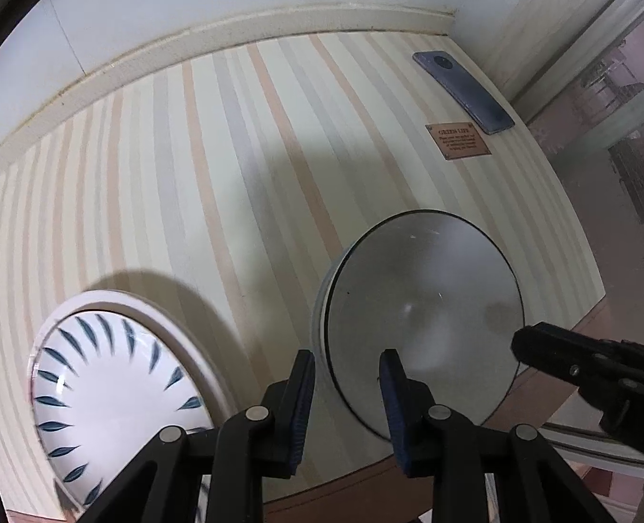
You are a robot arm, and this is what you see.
So how far away from us is the white plate seen at (104, 386) in this picture? approximately 163 millimeters
So how far away from us is the striped table seen at (191, 186) in this picture? approximately 230 millimeters
So how far away from us is point (488, 71) in this picture? approximately 350 millimeters
So how far away from us is point (305, 493) in this picture? approximately 175 millimeters
